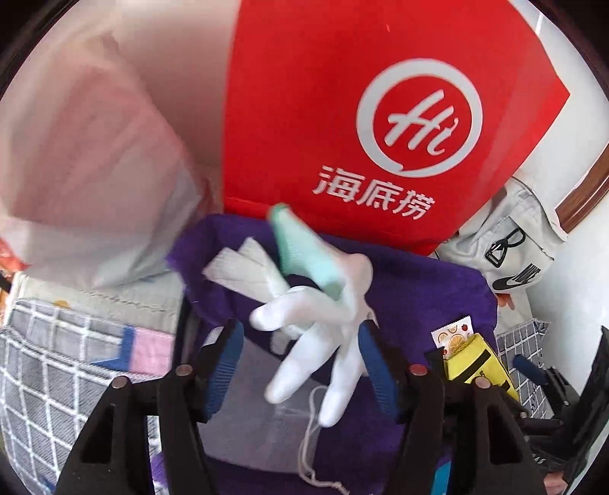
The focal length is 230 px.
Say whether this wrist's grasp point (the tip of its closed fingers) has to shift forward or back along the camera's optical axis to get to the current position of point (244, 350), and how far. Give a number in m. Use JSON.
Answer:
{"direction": "forward", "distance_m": 0.020}

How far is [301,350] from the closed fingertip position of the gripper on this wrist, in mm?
26

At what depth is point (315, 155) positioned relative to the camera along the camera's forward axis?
0.435 ft

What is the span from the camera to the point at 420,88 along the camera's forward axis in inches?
3.33

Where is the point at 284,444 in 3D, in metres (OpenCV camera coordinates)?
(-0.011, 0.126, 0.128)

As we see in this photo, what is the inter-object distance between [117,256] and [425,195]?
0.745 feet

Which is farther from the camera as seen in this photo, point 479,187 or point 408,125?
point 479,187

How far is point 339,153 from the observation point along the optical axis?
0.130 metres

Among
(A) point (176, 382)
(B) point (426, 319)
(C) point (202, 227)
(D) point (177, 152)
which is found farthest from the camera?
(B) point (426, 319)

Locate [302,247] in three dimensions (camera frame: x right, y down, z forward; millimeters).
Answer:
(1, -11, 151)

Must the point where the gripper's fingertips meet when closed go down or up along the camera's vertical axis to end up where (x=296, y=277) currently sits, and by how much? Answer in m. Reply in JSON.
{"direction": "up", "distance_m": 0.024}

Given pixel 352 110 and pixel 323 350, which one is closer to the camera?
pixel 352 110

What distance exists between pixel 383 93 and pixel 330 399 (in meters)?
0.190

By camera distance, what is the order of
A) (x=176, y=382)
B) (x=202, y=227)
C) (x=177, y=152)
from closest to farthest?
(x=176, y=382) → (x=177, y=152) → (x=202, y=227)

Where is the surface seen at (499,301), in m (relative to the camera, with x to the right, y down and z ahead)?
(0.345, 0.065, 0.294)

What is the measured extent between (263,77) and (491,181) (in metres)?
0.181

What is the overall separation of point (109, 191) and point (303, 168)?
118 millimetres

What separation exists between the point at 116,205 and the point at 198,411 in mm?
113

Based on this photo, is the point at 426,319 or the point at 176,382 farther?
the point at 426,319

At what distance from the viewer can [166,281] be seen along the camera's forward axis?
0.175 meters

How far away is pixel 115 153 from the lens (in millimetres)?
81

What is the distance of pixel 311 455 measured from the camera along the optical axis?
0.130 meters

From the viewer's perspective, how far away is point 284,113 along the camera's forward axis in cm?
10.8

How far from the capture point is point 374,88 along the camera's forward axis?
90mm

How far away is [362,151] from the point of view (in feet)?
0.416

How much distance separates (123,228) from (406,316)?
0.252 meters

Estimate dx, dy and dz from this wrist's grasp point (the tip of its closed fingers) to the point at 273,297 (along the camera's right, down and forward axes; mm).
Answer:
(-20, -10, 45)
